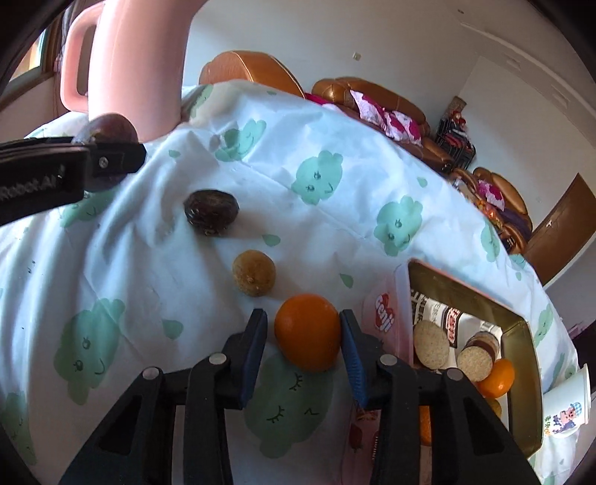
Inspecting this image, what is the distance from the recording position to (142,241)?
126 mm

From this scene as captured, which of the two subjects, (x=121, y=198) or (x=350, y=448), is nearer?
(x=350, y=448)

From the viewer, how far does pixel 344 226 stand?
8.06 inches

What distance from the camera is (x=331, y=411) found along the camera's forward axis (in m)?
0.103

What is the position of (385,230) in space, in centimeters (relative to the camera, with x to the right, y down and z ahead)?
(8.2, -2.5, 21.0)

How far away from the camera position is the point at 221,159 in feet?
0.697

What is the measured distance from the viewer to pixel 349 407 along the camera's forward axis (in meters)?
0.107

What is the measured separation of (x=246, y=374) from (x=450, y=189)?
252mm

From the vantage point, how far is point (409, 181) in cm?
20.5

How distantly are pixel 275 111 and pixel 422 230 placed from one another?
0.203 metres

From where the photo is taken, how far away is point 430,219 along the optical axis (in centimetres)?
20.0

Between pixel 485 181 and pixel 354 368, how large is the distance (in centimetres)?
385.6

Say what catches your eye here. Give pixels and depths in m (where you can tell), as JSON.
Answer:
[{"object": "orange", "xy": [308, 332], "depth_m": 0.103}, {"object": "small yellow-brown fruit", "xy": [254, 272], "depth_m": 0.125}, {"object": "open tin box", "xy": [522, 325]}, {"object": "printed paper cup", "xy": [568, 405]}, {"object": "dark wrinkled fruit", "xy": [211, 213], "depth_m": 0.139}]

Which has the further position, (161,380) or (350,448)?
(350,448)

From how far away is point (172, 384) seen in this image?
0.206 ft

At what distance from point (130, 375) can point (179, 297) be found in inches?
2.14

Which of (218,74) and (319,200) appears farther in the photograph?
(218,74)

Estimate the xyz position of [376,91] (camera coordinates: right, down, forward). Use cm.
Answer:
(88.5, -194.7, 206.4)
